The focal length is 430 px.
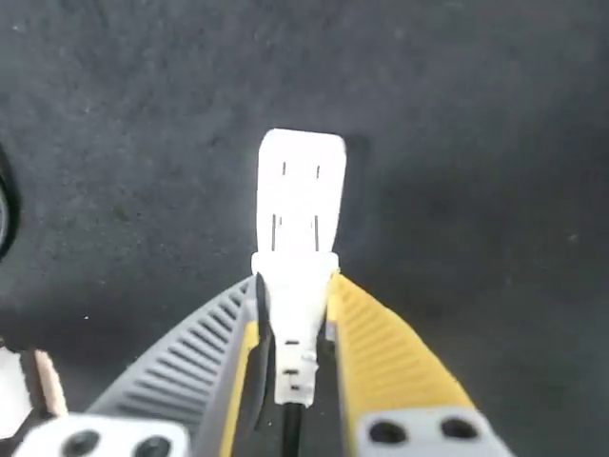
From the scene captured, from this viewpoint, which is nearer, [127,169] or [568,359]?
[127,169]

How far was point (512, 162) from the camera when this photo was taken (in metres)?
0.17

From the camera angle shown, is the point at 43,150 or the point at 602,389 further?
the point at 602,389

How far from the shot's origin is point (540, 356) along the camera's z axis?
0.21 meters

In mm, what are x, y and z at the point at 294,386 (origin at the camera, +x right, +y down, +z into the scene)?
(-1, 44, 118)

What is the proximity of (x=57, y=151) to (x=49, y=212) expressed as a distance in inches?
1.19

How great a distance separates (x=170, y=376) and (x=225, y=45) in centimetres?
11.6

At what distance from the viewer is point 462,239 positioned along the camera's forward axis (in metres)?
0.18

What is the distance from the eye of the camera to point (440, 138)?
165mm

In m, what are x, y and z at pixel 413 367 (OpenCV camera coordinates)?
(0.024, 0.029, 0.089)

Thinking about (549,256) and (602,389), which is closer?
(549,256)

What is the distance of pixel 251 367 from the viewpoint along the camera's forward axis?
0.22m

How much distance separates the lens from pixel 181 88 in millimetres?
163

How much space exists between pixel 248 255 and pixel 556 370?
0.528 ft

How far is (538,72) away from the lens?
152mm

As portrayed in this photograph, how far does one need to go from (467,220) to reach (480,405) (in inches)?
4.34

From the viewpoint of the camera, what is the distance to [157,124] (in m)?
0.17

